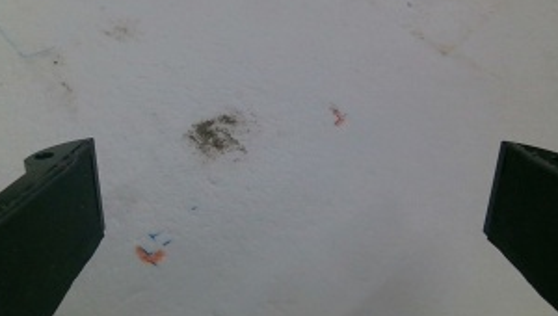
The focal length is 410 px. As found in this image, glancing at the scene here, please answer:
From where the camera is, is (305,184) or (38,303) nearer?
(38,303)

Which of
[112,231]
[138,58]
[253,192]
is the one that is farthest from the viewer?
[138,58]

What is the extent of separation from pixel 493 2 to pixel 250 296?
27.2 centimetres

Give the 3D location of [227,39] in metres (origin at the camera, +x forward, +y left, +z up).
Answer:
(0.198, 0.026, 0.059)

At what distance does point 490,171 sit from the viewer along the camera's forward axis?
0.607 ft

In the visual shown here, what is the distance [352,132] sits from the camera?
0.179 meters

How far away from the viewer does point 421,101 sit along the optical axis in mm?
203

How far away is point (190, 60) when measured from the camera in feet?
0.601

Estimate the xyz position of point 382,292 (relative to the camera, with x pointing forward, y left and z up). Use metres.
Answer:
(0.139, -0.034, -0.045)

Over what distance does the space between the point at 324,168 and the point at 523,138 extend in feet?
0.358

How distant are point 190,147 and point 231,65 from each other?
0.052 metres

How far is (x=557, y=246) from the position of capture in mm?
82

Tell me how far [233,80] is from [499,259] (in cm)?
12.8

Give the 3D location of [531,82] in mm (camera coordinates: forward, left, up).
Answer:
(235, -142, 43)

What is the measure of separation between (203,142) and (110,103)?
41 millimetres

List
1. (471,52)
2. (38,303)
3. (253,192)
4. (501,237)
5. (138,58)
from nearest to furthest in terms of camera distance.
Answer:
1. (38,303)
2. (501,237)
3. (253,192)
4. (138,58)
5. (471,52)

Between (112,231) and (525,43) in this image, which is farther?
(525,43)

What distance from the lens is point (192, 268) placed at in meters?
0.128

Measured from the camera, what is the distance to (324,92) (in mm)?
191

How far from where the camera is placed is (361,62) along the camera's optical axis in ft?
0.691

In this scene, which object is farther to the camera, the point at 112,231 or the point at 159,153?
the point at 159,153

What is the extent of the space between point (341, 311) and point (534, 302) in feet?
0.241

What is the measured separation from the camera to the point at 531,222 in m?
0.088
